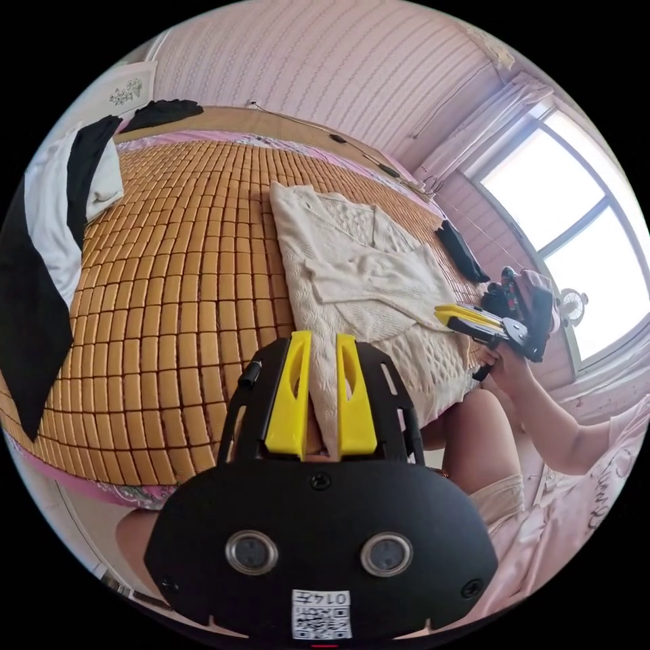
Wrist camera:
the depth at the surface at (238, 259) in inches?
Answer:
9.7
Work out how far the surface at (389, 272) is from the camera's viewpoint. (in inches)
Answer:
14.6
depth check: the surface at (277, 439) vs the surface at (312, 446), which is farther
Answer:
surface at (312, 446)
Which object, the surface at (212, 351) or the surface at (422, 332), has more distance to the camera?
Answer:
surface at (422, 332)
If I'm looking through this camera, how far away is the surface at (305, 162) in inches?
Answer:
19.2
